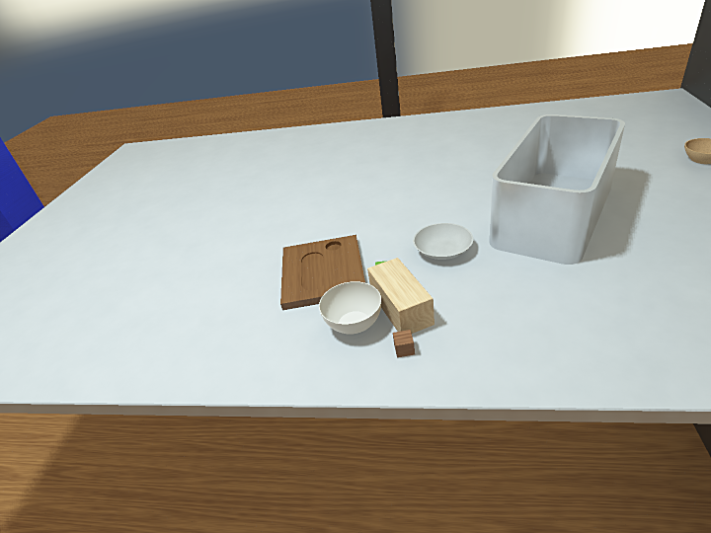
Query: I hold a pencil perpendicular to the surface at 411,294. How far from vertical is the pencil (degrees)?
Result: 0
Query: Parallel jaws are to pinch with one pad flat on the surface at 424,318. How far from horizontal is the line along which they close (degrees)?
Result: 0
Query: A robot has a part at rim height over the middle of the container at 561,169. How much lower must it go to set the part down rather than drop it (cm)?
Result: 13.8
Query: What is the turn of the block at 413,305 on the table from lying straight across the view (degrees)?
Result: 68
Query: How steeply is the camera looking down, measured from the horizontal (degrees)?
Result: 37
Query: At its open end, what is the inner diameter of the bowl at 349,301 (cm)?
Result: 10.1
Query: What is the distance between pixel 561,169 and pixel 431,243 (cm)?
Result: 38.8
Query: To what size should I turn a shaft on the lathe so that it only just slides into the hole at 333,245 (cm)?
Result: 3.4
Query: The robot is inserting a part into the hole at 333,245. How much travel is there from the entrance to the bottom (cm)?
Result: 0.9
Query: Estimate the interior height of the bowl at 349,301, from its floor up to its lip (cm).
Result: 4.6
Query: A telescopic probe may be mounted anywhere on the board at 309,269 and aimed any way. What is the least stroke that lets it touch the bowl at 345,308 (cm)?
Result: 2.5
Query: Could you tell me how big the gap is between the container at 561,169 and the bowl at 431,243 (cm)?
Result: 3.4
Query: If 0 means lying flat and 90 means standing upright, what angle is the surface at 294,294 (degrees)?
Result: 0
